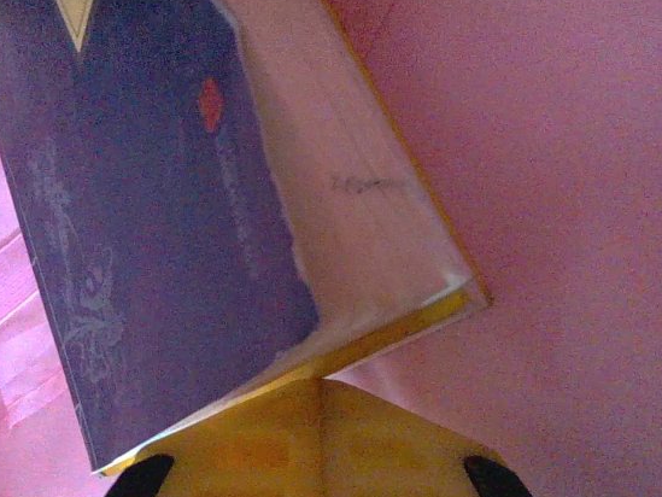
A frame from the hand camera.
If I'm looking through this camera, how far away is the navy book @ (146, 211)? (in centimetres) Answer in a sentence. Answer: From the viewpoint of this photo, the navy book @ (146, 211) is 11.9 cm away.
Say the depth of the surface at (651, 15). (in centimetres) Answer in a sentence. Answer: The surface at (651, 15) lies at roughly 8.6 cm from the camera.
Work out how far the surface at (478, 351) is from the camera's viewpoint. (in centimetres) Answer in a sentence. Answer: The estimated depth of the surface at (478, 351) from the camera is 10.9 cm.
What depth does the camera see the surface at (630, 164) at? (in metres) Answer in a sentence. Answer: The range from the camera to the surface at (630, 164) is 0.090 m.
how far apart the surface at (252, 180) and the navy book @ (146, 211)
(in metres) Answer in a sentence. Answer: The estimated distance from the navy book @ (146, 211) to the surface at (252, 180) is 0.036 m.
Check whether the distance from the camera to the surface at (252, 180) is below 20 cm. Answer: yes
